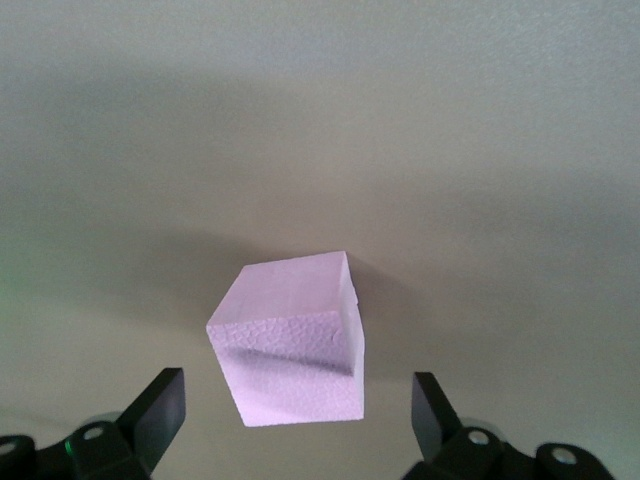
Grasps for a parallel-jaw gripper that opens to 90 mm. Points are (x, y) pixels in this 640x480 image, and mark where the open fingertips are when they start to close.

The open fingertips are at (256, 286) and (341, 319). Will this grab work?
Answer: No

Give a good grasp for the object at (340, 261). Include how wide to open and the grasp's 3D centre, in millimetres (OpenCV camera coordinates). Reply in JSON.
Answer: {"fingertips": [[221, 280], [375, 368]], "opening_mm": 90, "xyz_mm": [-11, 41, 193]}

